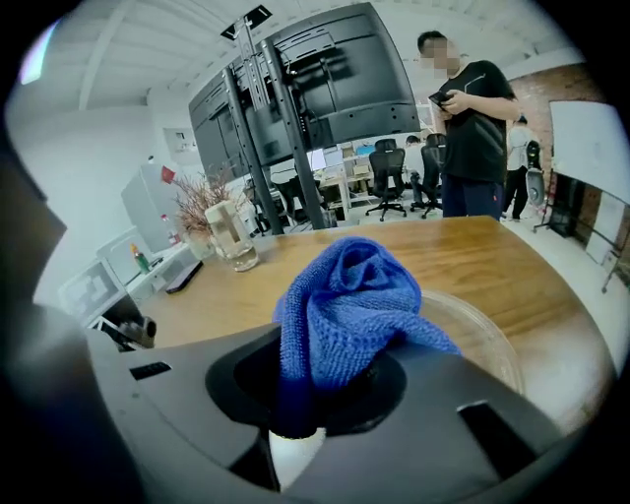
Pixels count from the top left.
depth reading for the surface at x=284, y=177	170 centimetres
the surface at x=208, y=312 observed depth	24 centimetres
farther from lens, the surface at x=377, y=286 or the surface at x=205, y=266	the surface at x=205, y=266
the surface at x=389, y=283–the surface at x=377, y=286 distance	1 centimetre
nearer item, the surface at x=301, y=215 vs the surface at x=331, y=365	the surface at x=331, y=365
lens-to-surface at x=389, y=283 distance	10 centimetres
